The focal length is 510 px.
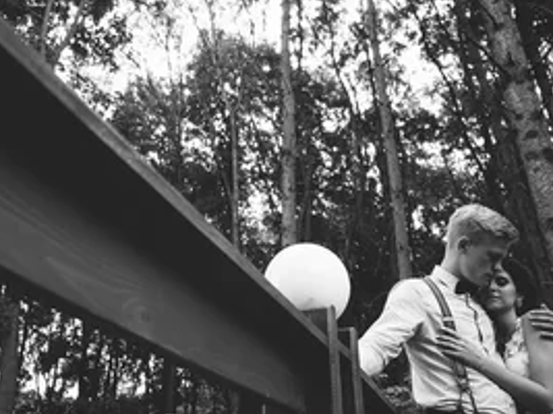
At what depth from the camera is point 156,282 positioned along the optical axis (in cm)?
77

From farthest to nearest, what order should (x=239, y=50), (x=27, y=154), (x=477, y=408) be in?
(x=239, y=50) → (x=477, y=408) → (x=27, y=154)

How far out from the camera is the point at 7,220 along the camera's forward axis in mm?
529

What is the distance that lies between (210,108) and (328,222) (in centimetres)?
566

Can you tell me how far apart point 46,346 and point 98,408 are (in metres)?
3.51

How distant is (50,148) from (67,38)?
14.5 meters

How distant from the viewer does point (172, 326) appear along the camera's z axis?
79cm

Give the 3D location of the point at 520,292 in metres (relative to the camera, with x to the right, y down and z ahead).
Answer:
(1.16, 0.42, 2.65)

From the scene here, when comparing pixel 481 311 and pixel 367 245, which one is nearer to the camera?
pixel 481 311

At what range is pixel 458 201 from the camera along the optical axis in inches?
643

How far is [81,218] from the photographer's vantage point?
637mm

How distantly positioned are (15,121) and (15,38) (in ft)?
0.38

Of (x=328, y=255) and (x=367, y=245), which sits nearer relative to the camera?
(x=328, y=255)

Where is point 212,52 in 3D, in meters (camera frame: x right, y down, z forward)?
(-1.78, -4.06, 13.30)

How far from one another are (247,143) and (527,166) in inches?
436

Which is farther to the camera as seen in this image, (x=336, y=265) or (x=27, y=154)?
(x=336, y=265)

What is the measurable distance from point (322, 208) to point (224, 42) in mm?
6743

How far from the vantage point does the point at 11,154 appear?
1.81ft

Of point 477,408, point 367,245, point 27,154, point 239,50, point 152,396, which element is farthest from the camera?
point 152,396

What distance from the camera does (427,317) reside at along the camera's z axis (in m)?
2.21

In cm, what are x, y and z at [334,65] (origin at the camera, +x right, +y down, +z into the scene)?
(128, -340, 1249)

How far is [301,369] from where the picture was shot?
1.35 metres

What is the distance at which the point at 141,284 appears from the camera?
2.41 ft
